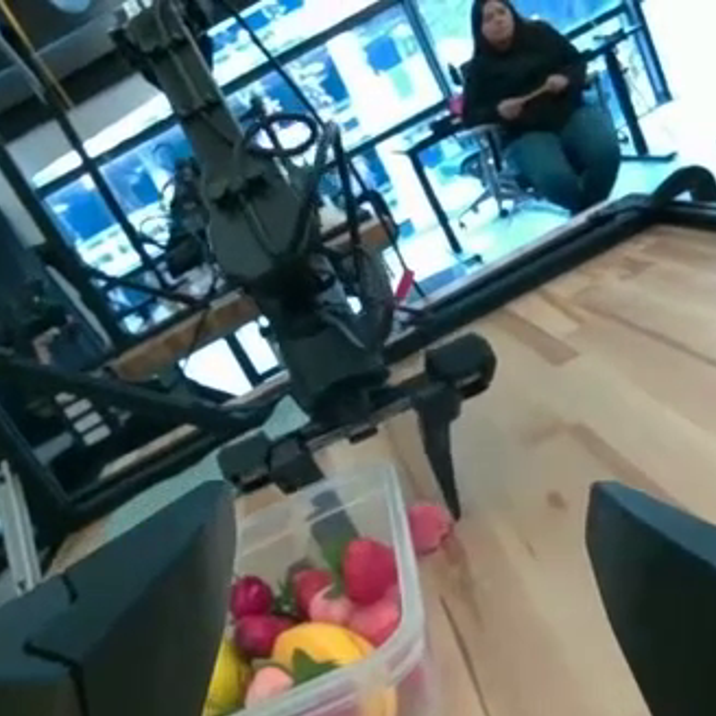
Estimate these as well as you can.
Input: Approach-axis distance from fingertips to the red strawberry at (370, 557), please. Answer in cm. Roughly is fine.
Output: 21 centimetres
Input: In the tool frame, what is the left/right and up/down move toward the red strawberry at (370, 557)? Answer in cm. Roughly is fine.
Output: left by 1 centimetre / down by 15 centimetres
